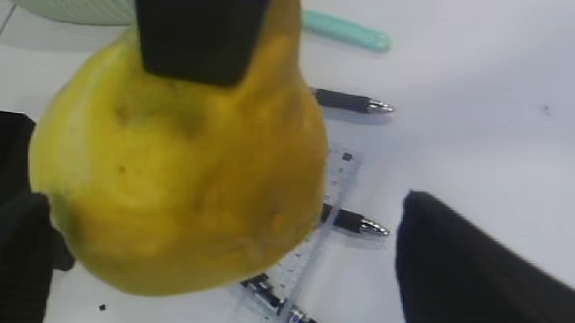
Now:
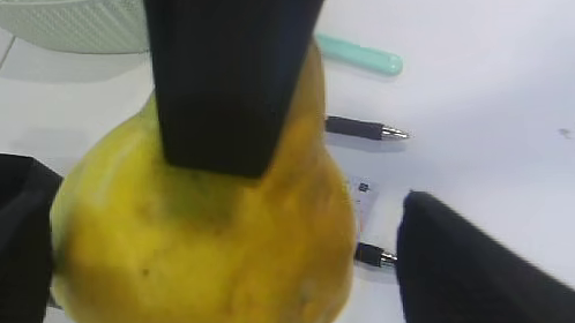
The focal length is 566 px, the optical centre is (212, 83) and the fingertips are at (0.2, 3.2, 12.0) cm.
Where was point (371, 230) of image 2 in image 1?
[353, 197]
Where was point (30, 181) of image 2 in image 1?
[22, 138]
